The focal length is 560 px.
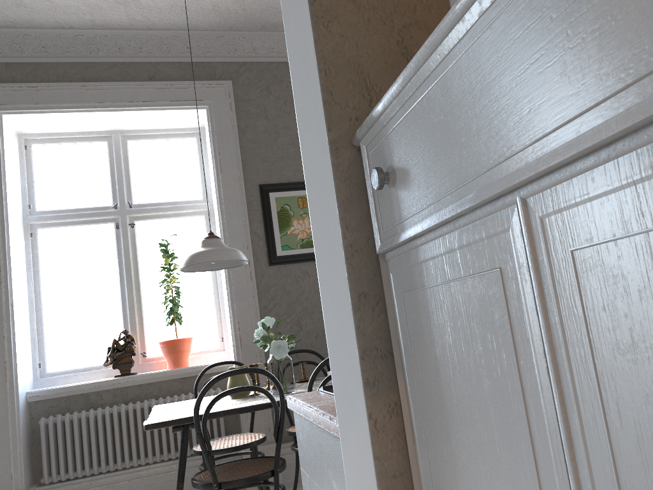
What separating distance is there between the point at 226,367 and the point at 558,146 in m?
3.97

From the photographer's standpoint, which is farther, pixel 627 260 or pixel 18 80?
pixel 18 80

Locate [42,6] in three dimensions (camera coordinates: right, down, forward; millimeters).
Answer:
(-1969, -1520, 3604)

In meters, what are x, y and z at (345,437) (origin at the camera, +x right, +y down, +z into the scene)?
(-0.01, 0.29, 0.86)

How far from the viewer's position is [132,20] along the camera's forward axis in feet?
12.8

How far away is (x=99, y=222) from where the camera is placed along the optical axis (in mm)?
4246

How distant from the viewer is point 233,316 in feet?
13.1

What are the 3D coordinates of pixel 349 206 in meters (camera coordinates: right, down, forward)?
(0.00, -0.05, 0.78)

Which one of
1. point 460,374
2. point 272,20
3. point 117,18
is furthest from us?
point 272,20

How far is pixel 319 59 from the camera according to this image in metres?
0.81

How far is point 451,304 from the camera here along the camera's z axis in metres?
0.58

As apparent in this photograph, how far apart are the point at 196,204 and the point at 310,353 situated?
1502mm

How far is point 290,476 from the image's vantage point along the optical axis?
391cm

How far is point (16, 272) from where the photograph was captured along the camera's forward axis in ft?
12.4

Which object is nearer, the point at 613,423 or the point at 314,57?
the point at 613,423

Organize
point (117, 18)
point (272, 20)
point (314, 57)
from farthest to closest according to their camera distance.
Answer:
point (272, 20), point (117, 18), point (314, 57)

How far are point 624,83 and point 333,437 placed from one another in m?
0.99

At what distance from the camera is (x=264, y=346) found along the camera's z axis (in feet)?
9.94

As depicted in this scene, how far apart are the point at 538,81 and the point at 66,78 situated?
4308mm

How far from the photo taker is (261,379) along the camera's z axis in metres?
3.96

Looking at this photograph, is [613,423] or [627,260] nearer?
[627,260]

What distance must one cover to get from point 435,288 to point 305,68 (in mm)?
446

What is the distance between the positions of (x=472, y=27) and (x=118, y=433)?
3.98 m
